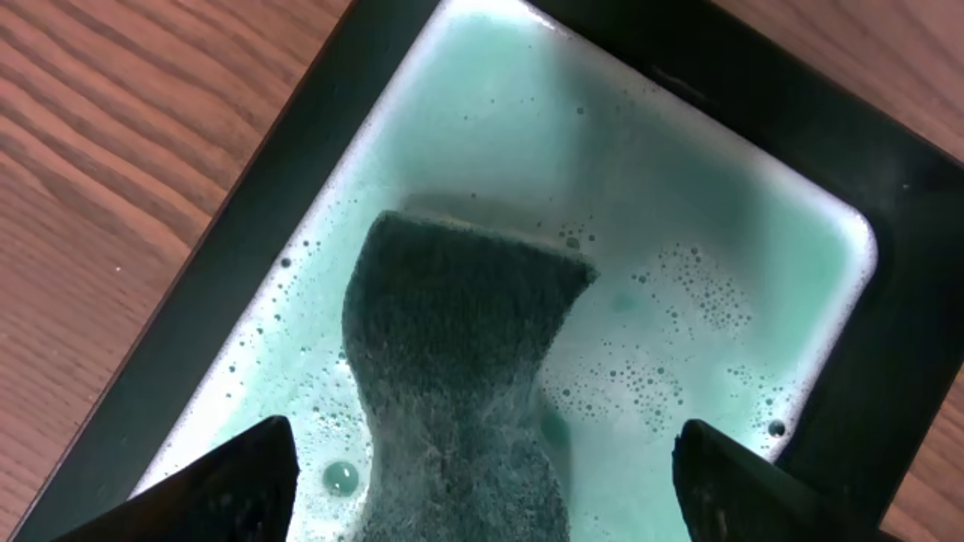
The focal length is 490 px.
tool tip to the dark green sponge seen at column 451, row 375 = 0.03 m
